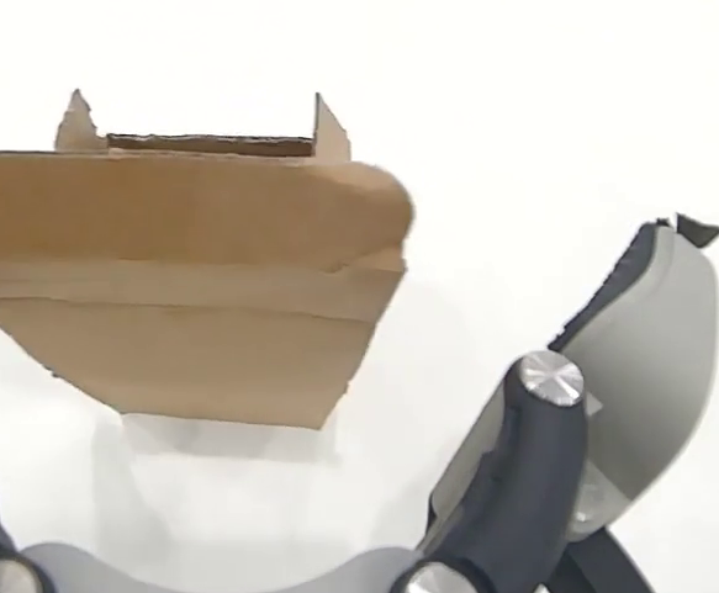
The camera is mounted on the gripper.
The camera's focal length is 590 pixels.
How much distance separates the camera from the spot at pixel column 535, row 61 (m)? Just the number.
0.311
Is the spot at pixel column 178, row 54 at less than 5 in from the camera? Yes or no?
No.
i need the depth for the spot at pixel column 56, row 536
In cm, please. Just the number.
21.6
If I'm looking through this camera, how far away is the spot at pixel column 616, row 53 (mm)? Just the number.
319
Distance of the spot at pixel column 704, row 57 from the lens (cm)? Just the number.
32.4
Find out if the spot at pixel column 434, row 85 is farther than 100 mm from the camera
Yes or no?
Yes.
